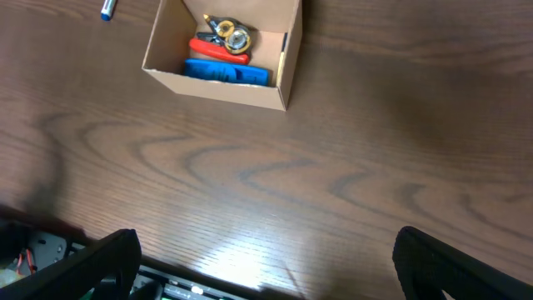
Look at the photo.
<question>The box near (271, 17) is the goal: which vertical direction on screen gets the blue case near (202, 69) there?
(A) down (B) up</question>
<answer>(B) up</answer>
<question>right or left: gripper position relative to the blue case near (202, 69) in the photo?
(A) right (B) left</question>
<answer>(A) right</answer>
